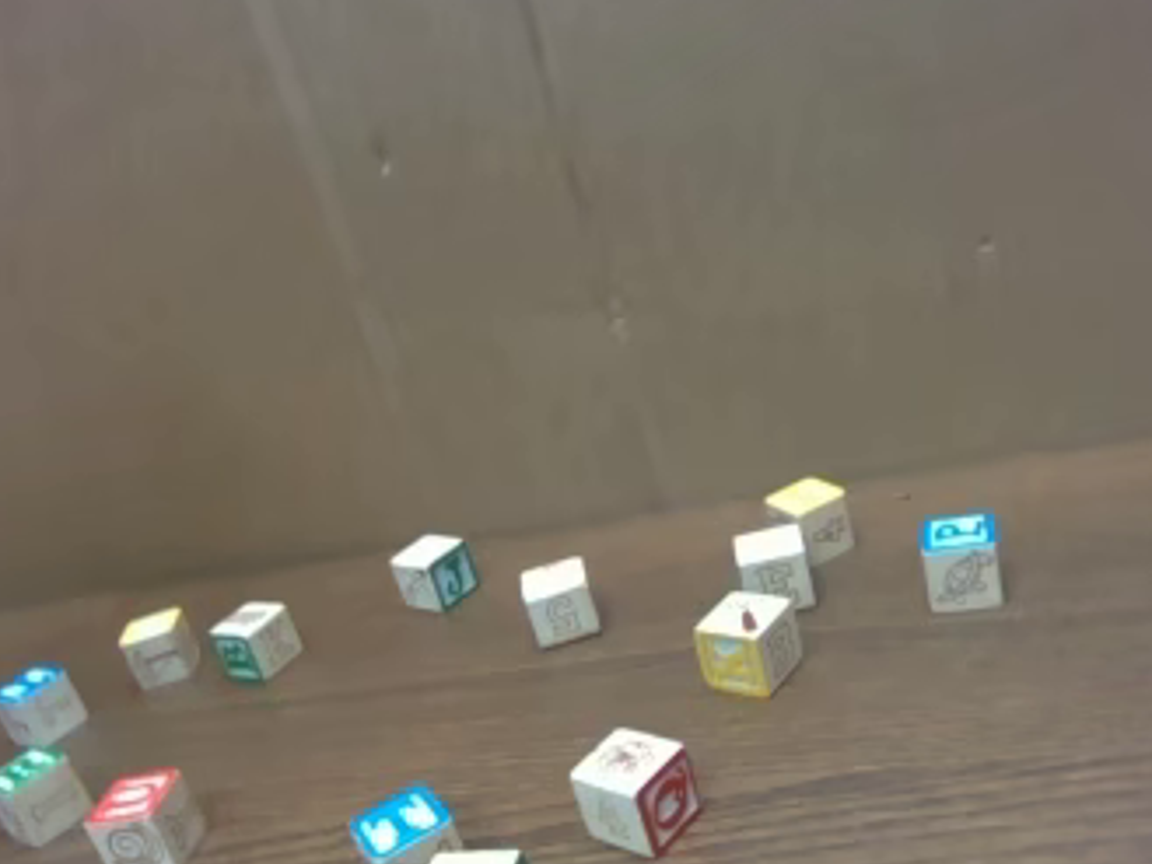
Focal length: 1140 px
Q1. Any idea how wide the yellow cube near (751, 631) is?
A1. 4.1 cm.

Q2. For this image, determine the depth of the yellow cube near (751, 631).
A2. 45.0 cm.

